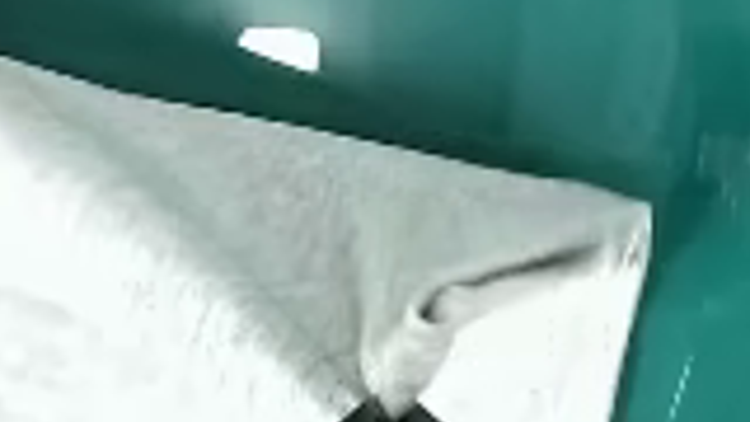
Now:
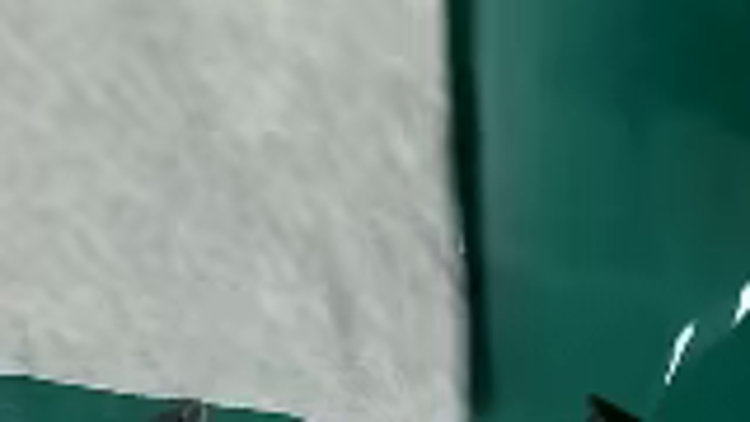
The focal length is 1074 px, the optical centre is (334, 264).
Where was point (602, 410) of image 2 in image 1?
on the gripper
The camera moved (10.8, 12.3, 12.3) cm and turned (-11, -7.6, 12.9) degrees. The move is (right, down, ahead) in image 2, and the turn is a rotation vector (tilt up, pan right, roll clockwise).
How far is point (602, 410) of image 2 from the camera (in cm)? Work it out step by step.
Same point in image 1: it moves with the camera, so can't triangulate
Depth by eye ≈ 15.9 cm
